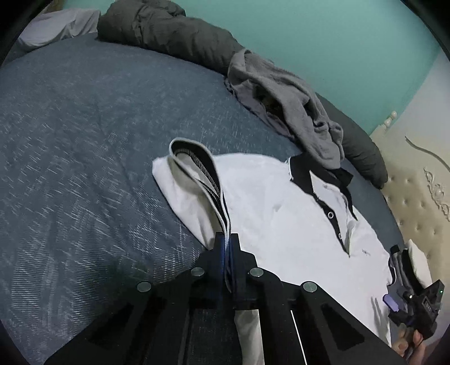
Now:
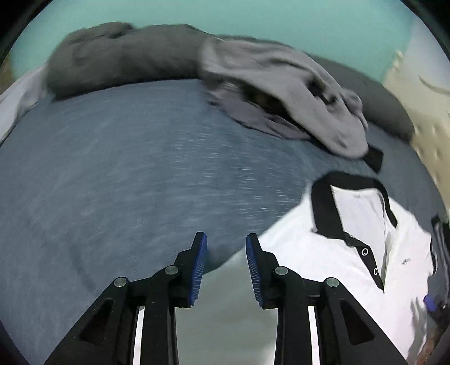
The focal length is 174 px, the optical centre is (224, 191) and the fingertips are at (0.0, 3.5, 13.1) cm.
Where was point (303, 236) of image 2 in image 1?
[282, 178]
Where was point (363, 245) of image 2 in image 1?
[329, 208]
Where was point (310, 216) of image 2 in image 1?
[288, 171]
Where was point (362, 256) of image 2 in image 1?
[328, 218]
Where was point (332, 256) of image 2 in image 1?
[304, 204]
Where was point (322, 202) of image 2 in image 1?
[298, 168]
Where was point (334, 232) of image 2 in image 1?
[306, 189]
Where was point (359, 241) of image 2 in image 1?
[325, 204]
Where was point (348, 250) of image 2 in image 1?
[317, 206]
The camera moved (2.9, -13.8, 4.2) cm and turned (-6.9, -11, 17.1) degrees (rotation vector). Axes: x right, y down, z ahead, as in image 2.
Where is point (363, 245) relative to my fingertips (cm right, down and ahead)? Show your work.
Same point in image 1: (329, 208)
Lens distortion: too large to triangulate
Depth by eye ≈ 18.9 cm
Right of the camera ≈ 20.8 cm
Down from the camera ≈ 8.1 cm
Offset = (right, down, depth) - fingertips = (20.8, 8.1, 18.9) - (0.0, 3.5, 13.1) = (20.8, 4.6, 5.8) cm
Would closing now pinch that exact spot? no
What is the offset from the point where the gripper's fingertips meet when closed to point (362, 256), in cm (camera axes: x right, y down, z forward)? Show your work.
Same point in image 1: (328, 218)
Lens distortion: too large to triangulate
Depth by eye ≈ 18.2 cm
Right of the camera ≈ 20.2 cm
Down from the camera ≈ 9.6 cm
Offset = (right, down, depth) - fingertips = (20.2, 9.6, 18.2) - (0.0, 3.5, 13.1) = (20.2, 6.1, 5.1) cm
Would closing now pinch that exact spot? no
